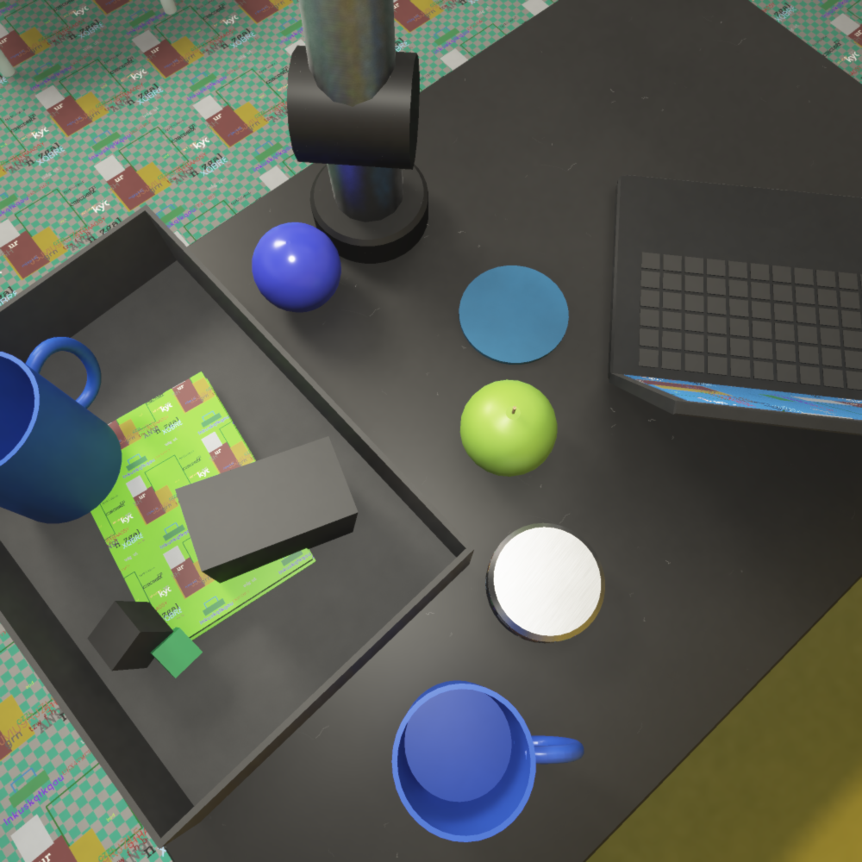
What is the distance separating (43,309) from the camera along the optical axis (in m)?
0.553

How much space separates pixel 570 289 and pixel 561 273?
1.7 cm

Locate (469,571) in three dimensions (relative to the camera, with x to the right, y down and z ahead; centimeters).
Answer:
(3.0, 10.9, 53.3)

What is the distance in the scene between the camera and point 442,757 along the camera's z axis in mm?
486

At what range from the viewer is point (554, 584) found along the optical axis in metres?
0.495

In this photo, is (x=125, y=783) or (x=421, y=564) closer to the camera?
(x=125, y=783)

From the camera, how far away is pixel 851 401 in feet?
1.750

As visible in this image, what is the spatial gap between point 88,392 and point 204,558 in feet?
0.614

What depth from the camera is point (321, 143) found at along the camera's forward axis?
0.498 metres

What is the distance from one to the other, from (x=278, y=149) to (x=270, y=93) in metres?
0.152

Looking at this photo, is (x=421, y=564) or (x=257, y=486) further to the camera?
(x=421, y=564)

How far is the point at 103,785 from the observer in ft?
3.446

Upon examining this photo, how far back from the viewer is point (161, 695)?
50.2 cm

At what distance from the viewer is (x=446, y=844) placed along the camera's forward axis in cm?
47.2

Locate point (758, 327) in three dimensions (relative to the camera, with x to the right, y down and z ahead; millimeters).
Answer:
(278, -88, 585)

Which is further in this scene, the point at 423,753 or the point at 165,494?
the point at 165,494

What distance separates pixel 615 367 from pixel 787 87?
0.370 m

